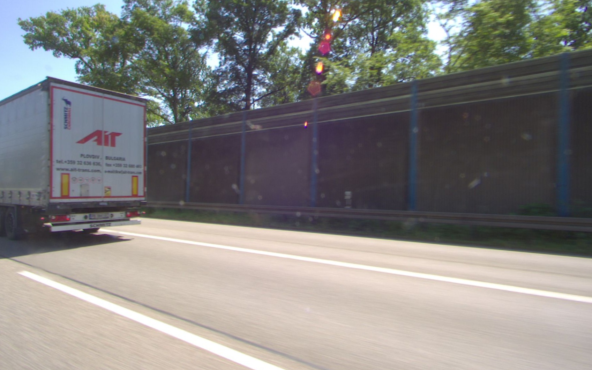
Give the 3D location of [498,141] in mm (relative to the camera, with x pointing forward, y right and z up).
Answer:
(10419, 6059, 1258)

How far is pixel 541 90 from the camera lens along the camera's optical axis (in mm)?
9910

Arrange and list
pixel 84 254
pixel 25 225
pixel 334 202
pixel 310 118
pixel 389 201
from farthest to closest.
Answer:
1. pixel 310 118
2. pixel 334 202
3. pixel 389 201
4. pixel 25 225
5. pixel 84 254

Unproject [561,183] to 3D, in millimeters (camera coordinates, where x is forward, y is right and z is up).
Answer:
(9560, 7253, 53)

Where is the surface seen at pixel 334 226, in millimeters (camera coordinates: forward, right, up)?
(12434, 1362, -1445)

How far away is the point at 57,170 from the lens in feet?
26.0

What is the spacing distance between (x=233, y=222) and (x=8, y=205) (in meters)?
7.31

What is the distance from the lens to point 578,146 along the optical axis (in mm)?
9360

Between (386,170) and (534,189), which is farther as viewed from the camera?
(386,170)

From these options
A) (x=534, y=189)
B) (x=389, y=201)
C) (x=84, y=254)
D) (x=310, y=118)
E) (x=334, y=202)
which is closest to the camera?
(x=84, y=254)

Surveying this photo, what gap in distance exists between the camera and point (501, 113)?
34.1 feet

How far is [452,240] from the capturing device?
9543mm

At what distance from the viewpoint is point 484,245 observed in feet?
29.3

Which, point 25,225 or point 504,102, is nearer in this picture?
point 25,225

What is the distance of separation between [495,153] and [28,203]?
13.2m

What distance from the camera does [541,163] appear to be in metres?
9.80

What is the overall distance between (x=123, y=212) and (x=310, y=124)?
788 cm

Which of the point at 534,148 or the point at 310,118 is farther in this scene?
the point at 310,118

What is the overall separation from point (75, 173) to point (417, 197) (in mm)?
10151

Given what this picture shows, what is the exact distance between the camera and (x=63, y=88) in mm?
7987

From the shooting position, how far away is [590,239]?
346 inches

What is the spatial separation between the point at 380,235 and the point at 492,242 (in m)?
2.97

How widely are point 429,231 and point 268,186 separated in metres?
7.30
